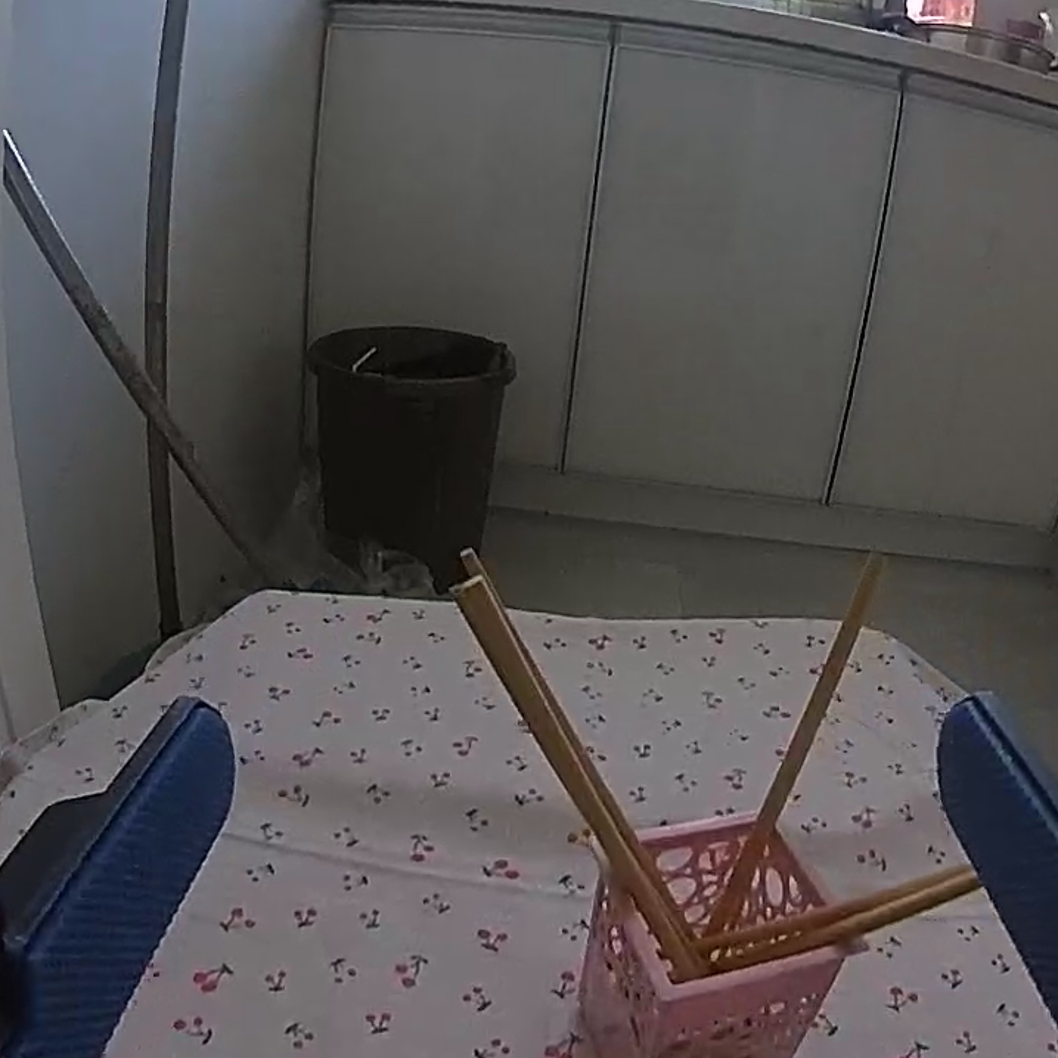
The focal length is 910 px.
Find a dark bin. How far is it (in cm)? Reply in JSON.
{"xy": [406, 397], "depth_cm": 101.7}
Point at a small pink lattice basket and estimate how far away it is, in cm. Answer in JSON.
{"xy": [676, 1043], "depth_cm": 26.5}
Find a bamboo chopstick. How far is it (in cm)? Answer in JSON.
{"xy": [831, 670], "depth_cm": 33.9}
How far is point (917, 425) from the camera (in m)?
1.311
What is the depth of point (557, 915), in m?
0.390
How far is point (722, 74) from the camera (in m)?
1.142
